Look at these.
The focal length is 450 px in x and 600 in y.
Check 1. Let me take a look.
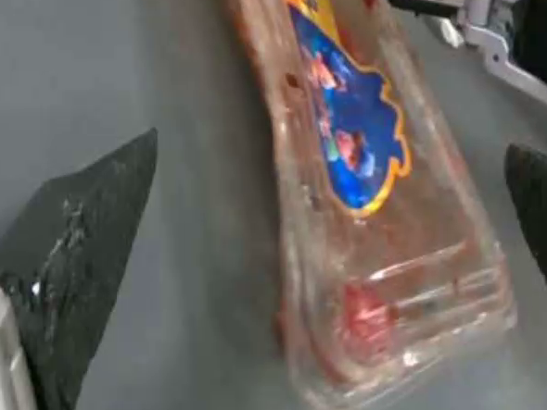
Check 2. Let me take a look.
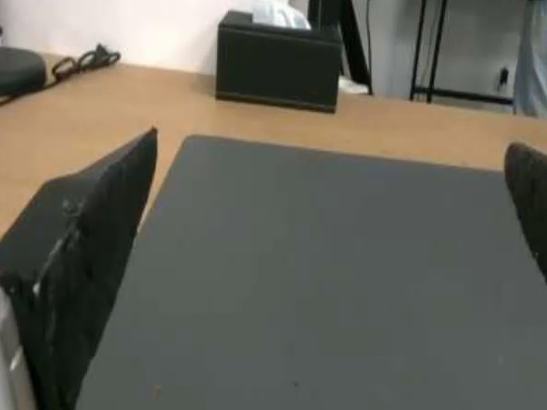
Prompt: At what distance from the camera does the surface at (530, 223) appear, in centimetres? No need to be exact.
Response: About 12 cm.

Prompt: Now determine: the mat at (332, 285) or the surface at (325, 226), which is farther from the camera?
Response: The surface at (325, 226).

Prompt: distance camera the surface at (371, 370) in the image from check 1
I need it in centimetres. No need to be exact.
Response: About 14 cm.

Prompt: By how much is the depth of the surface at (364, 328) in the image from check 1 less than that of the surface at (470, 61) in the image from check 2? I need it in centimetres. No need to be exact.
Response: 271 cm.

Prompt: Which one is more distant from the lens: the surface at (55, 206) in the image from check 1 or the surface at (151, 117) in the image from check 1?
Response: The surface at (151, 117) in the image from check 1.

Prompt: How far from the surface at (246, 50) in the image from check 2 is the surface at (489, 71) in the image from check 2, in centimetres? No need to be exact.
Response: About 265 cm.

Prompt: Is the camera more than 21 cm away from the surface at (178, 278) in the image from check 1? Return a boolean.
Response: False

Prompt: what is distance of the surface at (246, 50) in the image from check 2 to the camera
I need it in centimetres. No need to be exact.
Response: About 71 cm.

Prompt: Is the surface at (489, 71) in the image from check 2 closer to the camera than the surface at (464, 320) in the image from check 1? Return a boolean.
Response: False

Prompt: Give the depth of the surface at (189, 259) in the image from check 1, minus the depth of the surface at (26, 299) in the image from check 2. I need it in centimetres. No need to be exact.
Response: 7 cm.

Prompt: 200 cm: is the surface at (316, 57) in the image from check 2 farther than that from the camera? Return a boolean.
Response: False

